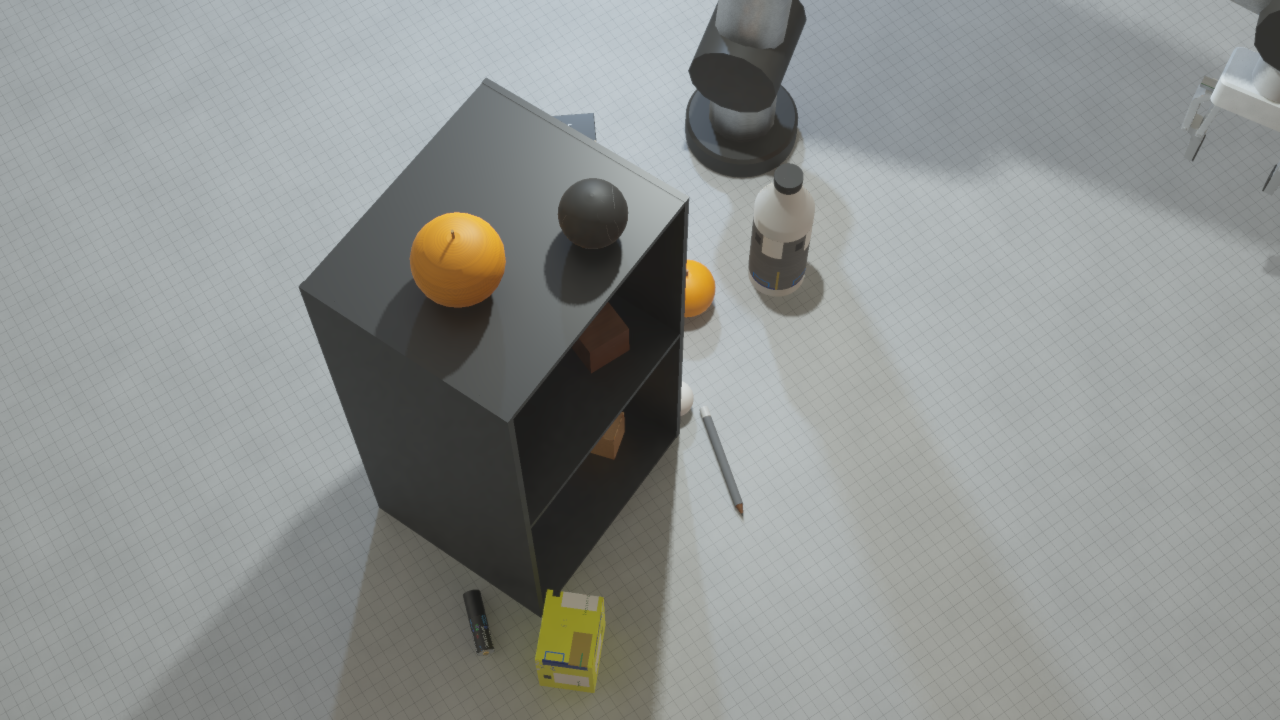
[INFO] depth of the point at (788, 134): 2.00 m
[INFO] the box at pixel (570, 641) vs the ball at pixel (593, 213) closest: the ball
[INFO] the block at pixel (602, 339) or the pen at pixel (722, 459) farther away: the pen
[INFO] farther object (the point at (995, 127) | the point at (526, 312)): the point at (995, 127)
